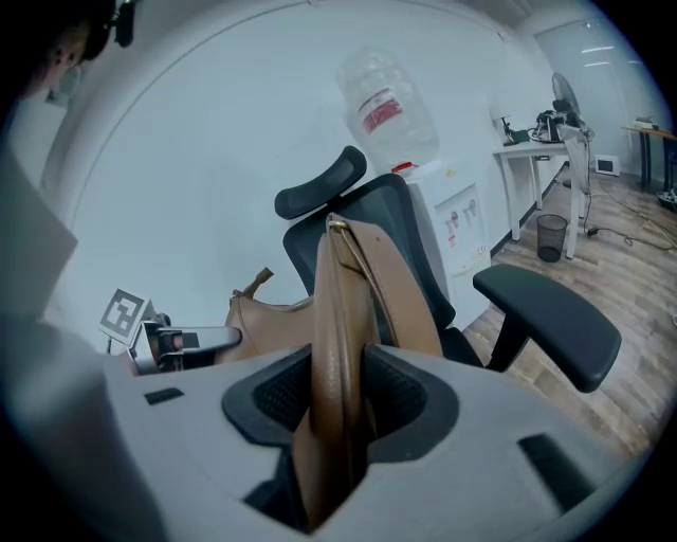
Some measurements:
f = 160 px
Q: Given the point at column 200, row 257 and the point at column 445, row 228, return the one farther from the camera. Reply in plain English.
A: For the point at column 200, row 257 versus the point at column 445, row 228, the deeper object is the point at column 200, row 257.
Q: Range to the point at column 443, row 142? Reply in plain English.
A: The point at column 443, row 142 appears at a camera distance of 569 millimetres.
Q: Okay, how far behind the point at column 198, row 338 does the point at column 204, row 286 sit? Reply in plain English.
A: Measured from the camera, the point at column 204, row 286 sits behind the point at column 198, row 338 by 532 millimetres.
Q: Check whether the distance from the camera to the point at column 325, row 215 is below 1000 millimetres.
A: yes
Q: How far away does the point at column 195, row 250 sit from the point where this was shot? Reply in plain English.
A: The camera's distance to the point at column 195, row 250 comes out to 608 millimetres.
